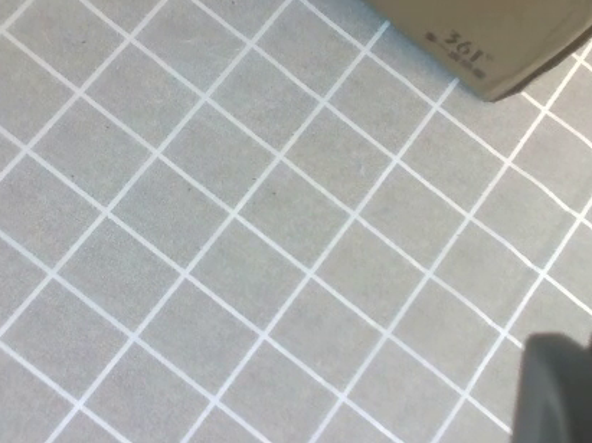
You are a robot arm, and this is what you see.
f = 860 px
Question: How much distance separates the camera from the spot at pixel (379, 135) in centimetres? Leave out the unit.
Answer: 45.8

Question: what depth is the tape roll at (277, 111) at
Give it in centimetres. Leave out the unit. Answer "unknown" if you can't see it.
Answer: unknown

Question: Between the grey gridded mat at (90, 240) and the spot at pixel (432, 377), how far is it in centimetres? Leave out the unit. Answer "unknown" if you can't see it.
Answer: 18.0

